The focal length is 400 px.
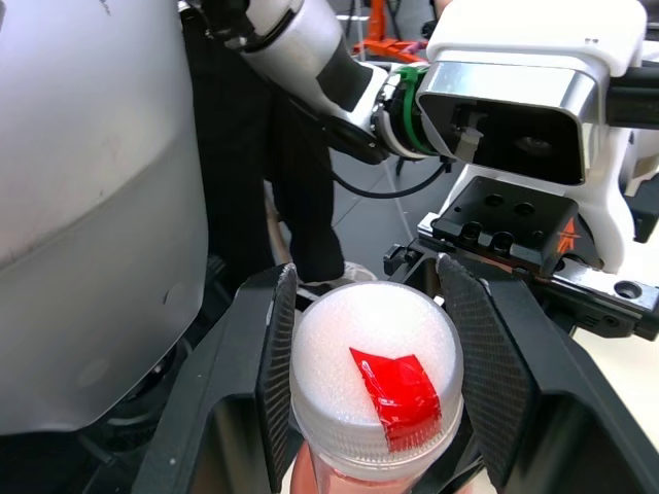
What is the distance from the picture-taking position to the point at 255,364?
63 millimetres

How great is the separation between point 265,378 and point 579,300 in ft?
0.34

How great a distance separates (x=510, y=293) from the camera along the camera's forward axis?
0.247 ft

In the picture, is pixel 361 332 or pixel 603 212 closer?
pixel 361 332

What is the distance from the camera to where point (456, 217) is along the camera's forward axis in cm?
13.7

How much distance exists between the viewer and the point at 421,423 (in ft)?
0.26

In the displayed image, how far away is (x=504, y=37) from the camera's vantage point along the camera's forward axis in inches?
3.83

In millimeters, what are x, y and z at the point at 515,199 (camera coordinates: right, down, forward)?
(62, -15, 135)

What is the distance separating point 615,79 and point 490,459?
3.37 inches

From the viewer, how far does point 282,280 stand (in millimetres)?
92

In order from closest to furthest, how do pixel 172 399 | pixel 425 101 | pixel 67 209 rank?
pixel 172 399, pixel 425 101, pixel 67 209

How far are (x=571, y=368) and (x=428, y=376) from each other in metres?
0.03

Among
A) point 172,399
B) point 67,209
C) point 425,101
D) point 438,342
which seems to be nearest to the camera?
point 172,399

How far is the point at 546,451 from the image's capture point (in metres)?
0.06

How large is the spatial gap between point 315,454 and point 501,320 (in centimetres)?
5.4

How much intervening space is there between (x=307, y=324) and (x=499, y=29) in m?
0.08

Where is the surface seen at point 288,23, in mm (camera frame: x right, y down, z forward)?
(-25, -135, 247)

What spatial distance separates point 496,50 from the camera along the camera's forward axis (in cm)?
10.0

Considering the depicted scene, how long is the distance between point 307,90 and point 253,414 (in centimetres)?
26.4

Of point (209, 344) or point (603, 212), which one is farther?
point (603, 212)

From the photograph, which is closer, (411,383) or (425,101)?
(411,383)

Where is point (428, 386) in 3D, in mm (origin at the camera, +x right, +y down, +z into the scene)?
(19, 28, 78)

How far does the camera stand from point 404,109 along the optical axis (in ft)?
0.90
